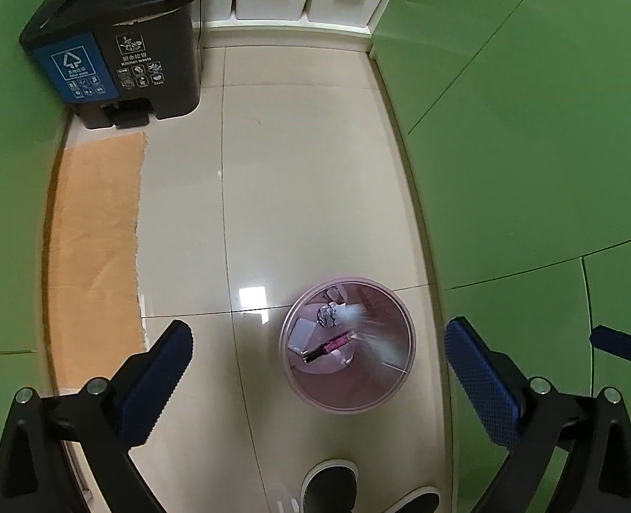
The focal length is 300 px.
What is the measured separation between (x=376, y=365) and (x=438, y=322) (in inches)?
9.87

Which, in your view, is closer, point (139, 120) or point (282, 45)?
point (139, 120)

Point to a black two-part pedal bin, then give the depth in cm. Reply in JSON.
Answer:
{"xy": [120, 57], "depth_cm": 41.0}

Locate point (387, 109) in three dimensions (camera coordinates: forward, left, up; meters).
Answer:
(0.794, -0.213, 0.429)

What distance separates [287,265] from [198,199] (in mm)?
248

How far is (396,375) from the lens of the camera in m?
0.456

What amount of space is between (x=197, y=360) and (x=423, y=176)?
0.648 m

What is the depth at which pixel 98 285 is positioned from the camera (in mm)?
542

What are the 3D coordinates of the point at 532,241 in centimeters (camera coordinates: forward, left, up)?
(38.1, -33.6, 1.7)

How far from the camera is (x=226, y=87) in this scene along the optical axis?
0.707 m

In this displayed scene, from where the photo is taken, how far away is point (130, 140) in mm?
620

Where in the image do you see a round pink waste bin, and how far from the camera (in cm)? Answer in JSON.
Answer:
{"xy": [348, 345], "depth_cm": 61.3}

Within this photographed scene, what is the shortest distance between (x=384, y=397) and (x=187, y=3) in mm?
742

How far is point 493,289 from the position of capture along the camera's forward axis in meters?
0.482

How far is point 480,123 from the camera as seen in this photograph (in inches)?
17.71

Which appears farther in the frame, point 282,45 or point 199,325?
point 282,45

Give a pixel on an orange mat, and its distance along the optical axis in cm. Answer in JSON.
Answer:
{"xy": [95, 259], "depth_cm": 55.1}

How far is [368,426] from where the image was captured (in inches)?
23.87

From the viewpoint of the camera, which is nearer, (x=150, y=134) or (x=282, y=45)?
(x=150, y=134)

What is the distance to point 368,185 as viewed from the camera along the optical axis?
2.374ft
